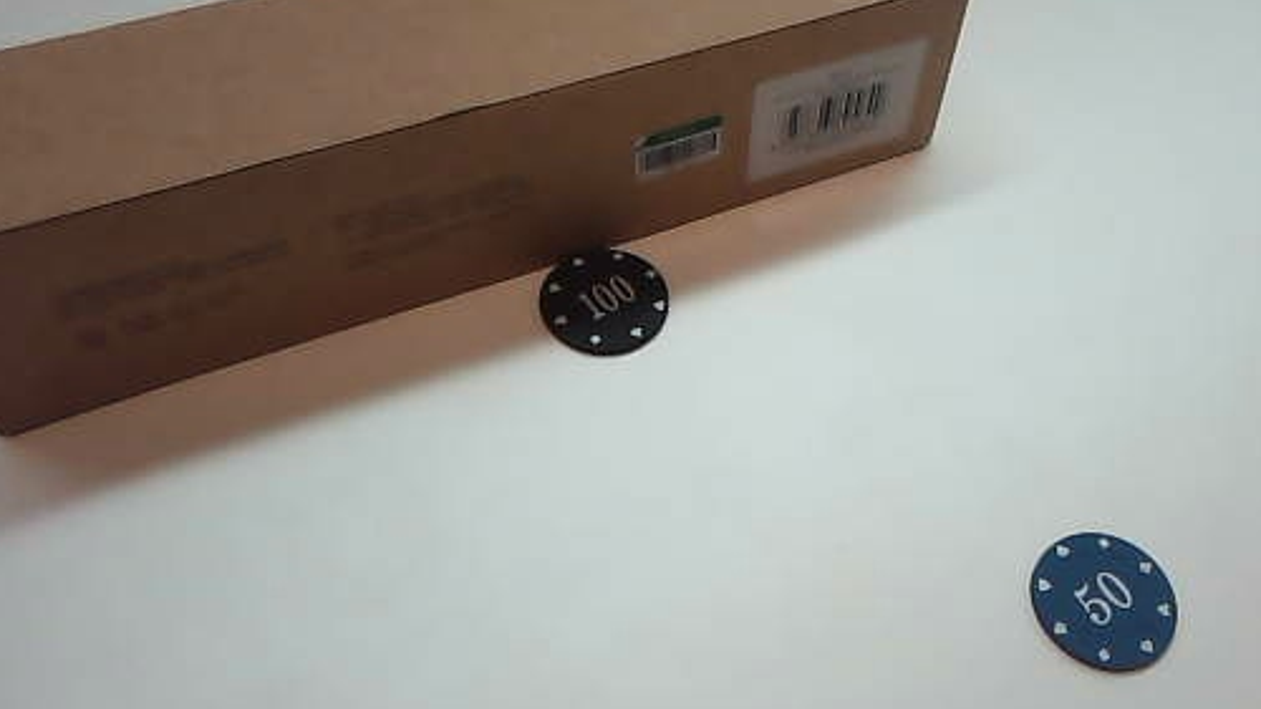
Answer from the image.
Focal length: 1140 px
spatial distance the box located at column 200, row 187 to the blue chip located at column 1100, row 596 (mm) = 248
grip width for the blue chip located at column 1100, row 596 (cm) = 3.8
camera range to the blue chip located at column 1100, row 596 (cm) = 30.5
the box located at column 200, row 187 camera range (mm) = 274
